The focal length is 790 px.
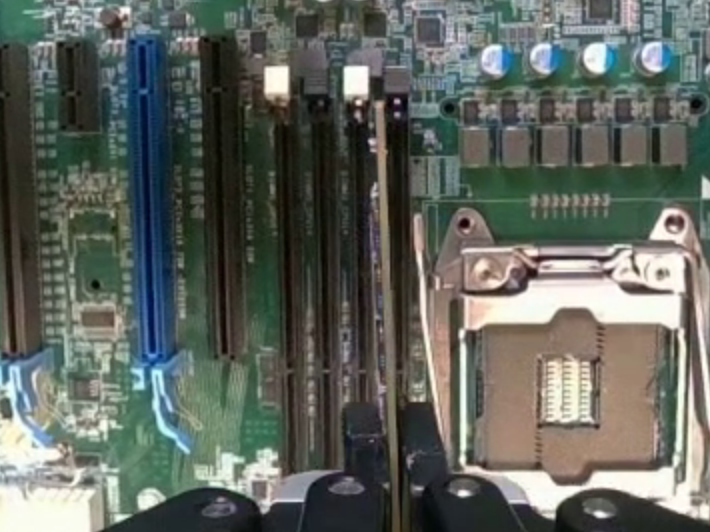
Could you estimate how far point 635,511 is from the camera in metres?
0.108

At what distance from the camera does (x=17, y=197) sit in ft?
0.722

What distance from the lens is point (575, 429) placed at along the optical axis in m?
0.226

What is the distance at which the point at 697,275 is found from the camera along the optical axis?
213 millimetres

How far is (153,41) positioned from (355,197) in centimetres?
6.9

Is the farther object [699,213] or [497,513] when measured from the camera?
[699,213]

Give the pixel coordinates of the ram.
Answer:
[387, 255]

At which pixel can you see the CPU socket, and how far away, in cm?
(567, 385), 22.4 cm

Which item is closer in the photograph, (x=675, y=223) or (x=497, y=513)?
(x=497, y=513)

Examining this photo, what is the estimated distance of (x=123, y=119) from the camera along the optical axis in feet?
0.720

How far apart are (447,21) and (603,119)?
0.050 m

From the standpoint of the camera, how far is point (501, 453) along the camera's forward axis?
0.227 meters

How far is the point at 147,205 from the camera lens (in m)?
0.216

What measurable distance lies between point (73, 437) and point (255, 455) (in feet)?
0.180

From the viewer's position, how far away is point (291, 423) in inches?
9.01

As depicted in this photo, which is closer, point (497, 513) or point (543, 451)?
point (497, 513)

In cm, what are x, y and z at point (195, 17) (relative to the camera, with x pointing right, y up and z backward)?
(-4.5, 7.0, -21.4)

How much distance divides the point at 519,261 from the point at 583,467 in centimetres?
6.1

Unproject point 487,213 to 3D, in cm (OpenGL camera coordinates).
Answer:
(3.6, 1.5, -21.9)
